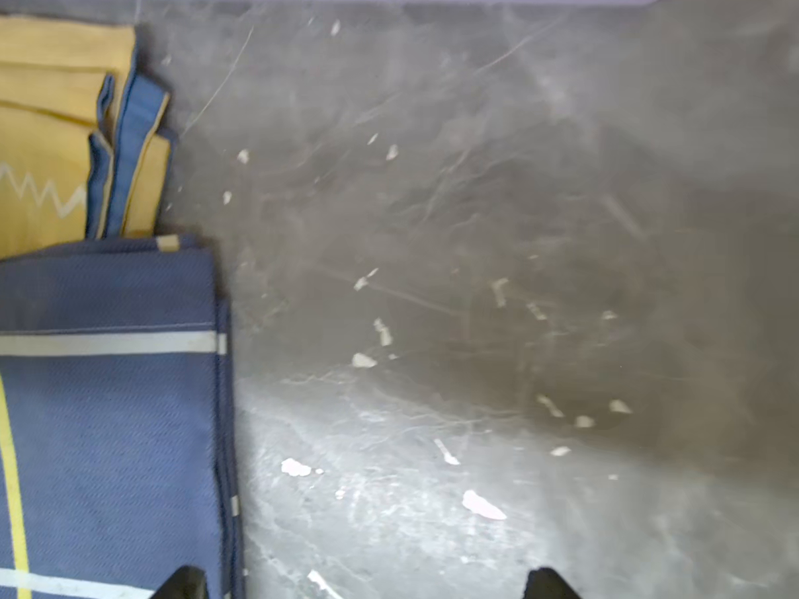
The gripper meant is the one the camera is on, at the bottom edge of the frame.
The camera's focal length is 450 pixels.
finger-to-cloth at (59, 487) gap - 176 millimeters.
